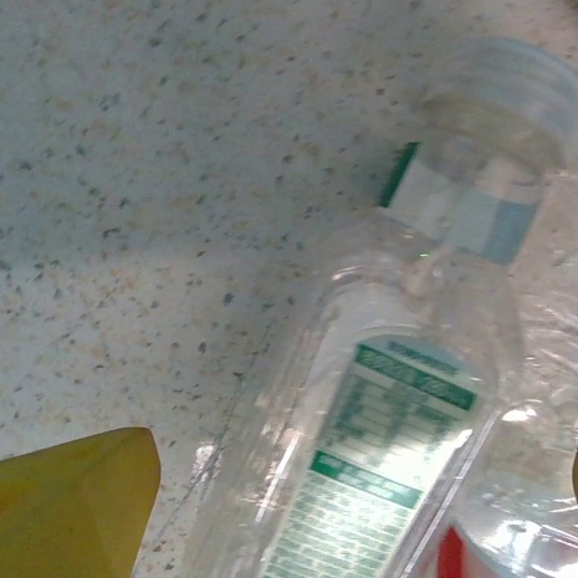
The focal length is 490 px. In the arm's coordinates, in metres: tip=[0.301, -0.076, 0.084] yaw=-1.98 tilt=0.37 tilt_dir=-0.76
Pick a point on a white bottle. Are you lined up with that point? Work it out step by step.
White bottle: pixel (378, 404)
Spot straight below the gripper: (357, 429)
Error right in the image ~ 0.004 m
Error up in the image ~ 0.006 m
Image right, in the arm's axes = (cos(yaw), sin(yaw)) = (cos(-1.98), sin(-1.98)) = (-0.398, -0.917)
Image up, in the arm's axes = (-sin(yaw), cos(yaw)) = (0.917, -0.398)
Move = error right * image right + error up * image up = 0.004 * (-0.398, -0.917) + 0.006 * (0.917, -0.398) = (0.004, -0.006) m
Target = tip + move = (0.301, -0.076) + (0.004, -0.006) = (0.305, -0.082) m
Distance to move = sqrt(0.004**2 + (-0.006)**2) = 0.007 m
Lined up (within 0.02 m)? 0.007 < 0.02, so yes
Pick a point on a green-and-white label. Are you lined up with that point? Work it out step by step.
Green-and-white label: pixel (403, 409)
Spot straight below the gripper: (357, 429)
Error right in the image ~ 0.009 m
Error up in the image ~ 0.004 m
Image right, in the arm's axes = (cos(yaw), sin(yaw)) = (cos(-1.98), sin(-1.98)) = (-0.398, -0.917)
Image up, in the arm's axes = (-sin(yaw), cos(yaw)) = (0.917, -0.398)
Move = error right * image right + error up * image up = 0.009 * (-0.398, -0.917) + 0.004 * (0.917, -0.398) = (0.000, -0.010) m
Target = tip + move = (0.301, -0.076) + (0.000, -0.010) = (0.301, -0.086) m
Distance to move = sqrt(0.000**2 + (-0.010)**2) = 0.010 m
Lined up (within 0.02 m)? 0.010 < 0.02, so yes
